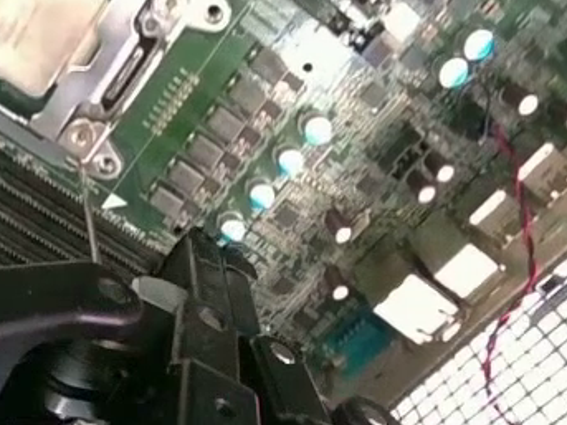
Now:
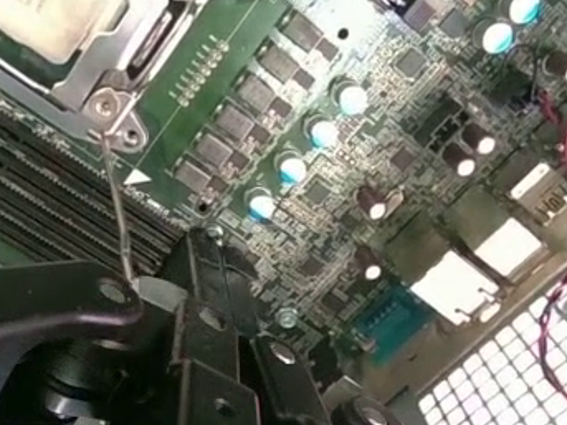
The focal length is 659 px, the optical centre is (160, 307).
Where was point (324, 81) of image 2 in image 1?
[291, 112]
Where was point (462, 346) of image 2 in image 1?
[424, 364]
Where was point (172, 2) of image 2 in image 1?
[143, 38]
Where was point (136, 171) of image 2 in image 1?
[112, 195]
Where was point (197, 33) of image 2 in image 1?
[168, 67]
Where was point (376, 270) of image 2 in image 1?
[343, 290]
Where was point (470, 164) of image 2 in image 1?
[430, 191]
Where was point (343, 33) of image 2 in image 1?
[307, 67]
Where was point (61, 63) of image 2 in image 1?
[39, 96]
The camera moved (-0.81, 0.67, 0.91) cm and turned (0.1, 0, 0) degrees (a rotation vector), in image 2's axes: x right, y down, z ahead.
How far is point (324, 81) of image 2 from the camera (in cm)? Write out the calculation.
Same point in image 1: (291, 112)
Lens distortion: small
Without the rotation = (291, 112) rotated by (-0.1, 0, 0) degrees = (291, 113)
Parallax in x = 291 - 324 = -33 px
Pixels from centre = 291 - 160 = 131 px
Depth = (focal length * move right - pixels from centre * move ahead) / parallax = (659 * (-0.81) - 131 * 0.91) / (-33) = (-533.79 - 119.21) / (-33) = -653 / (-33) = 19.8 cm
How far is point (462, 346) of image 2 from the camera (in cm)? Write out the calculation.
Same point in image 1: (424, 364)
Lens distortion: small
Without the rotation = (424, 364) rotated by (-0.1, 0, 0) degrees = (424, 365)
Parallax in x = 424 - 462 = -38 px
Pixels from centre = 424 - 160 = 264 px
Depth = (focal length * move right - pixels from centre * move ahead) / parallax = (659 * (-0.81) - 264 * 0.91) / (-38) = (-533.79 - 240.24) / (-38) = -774.03 / (-38) = 20.4 cm
